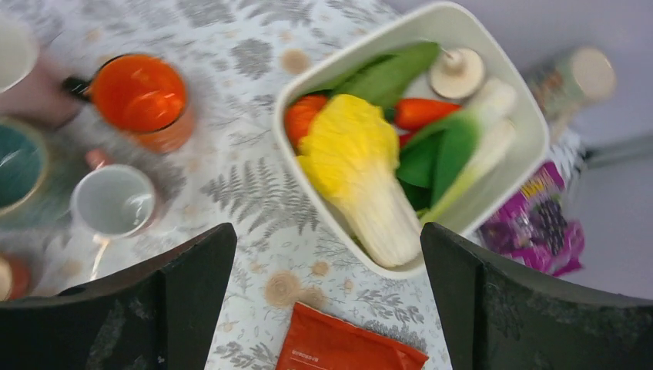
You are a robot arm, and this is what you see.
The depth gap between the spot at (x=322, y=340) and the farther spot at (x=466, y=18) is 6.8 cm.
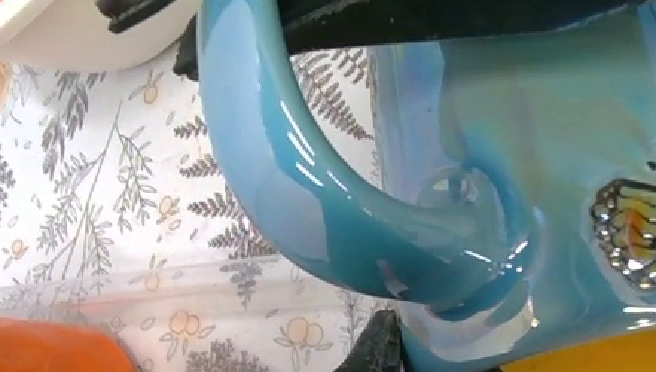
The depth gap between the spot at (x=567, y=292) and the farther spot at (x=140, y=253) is 21.4 cm.
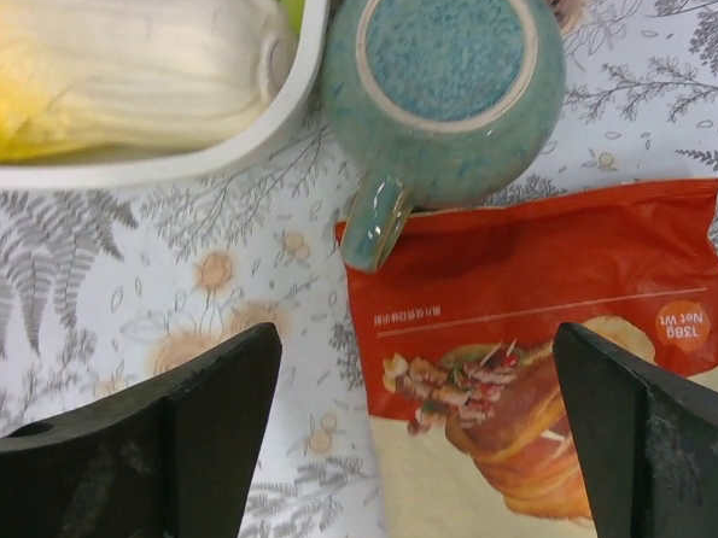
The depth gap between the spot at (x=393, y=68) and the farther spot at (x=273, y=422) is 7.9 cm.
